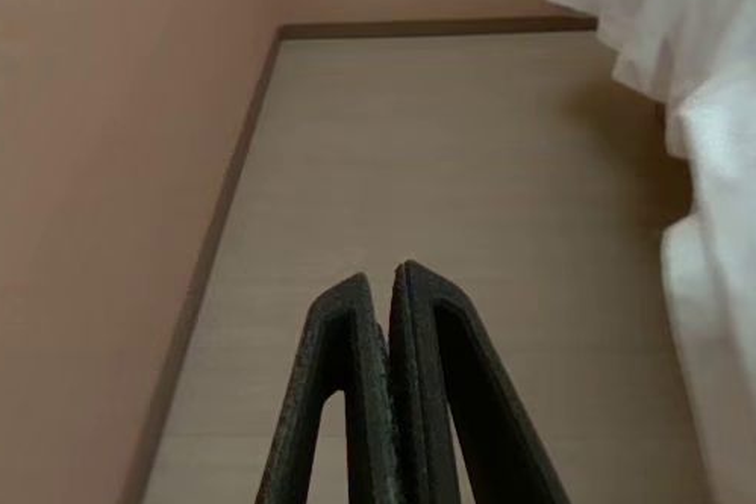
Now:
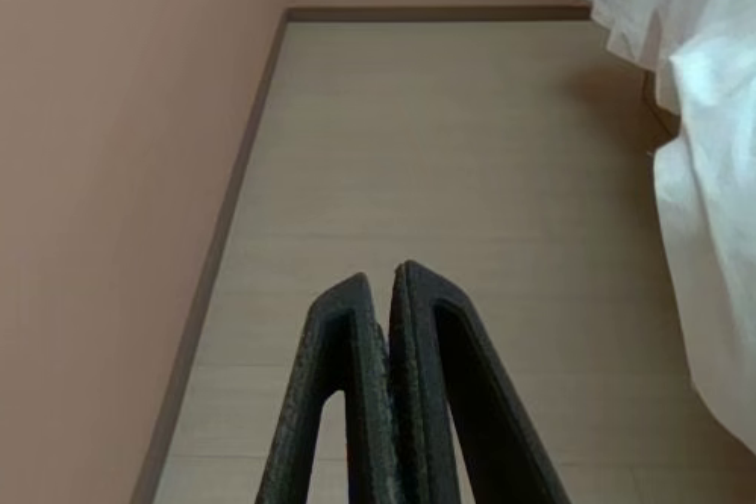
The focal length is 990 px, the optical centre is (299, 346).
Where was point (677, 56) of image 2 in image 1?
[691, 108]
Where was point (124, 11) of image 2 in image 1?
[63, 59]
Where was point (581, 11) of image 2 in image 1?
[587, 24]
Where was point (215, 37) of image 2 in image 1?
[190, 68]
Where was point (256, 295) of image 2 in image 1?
[237, 349]
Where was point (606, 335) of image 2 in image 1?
[618, 391]
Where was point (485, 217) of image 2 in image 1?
[486, 254]
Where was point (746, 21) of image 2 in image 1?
out of view
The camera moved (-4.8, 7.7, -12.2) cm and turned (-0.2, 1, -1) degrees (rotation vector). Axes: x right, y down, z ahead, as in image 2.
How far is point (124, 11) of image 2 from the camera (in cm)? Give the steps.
Match in image 1: (63, 59)
Lens distortion: small
Without the rotation = (63, 59) rotated by (0.2, -1, 1) degrees = (50, 50)
Disparity in x = 50 − 124 = -74 px
Pixels from centre = 50 − 299 = -249 px
Depth = (focal length × move right − pixels from centre × move ahead) / disparity = (990 × (-4.8) − (-249) × (-12.2)) / (-74) = (-4752 − 3037.8) / (-74) = -7789.8 / (-74) = 105.3 cm
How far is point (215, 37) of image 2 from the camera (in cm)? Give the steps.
Match in image 1: (190, 68)
Lens distortion: small
Without the rotation = (190, 68) rotated by (0.2, -1, 1) degrees = (177, 62)
Disparity in x = 177 − 215 = -38 px
Pixels from centre = 177 − 299 = -122 px
Depth = (focal length × move right − pixels from centre × move ahead) / disparity = (990 × (-4.8) − (-122) × (-12.2)) / (-38) = (-4752 − 1488.4) / (-38) = -6240.4 / (-38) = 164.2 cm
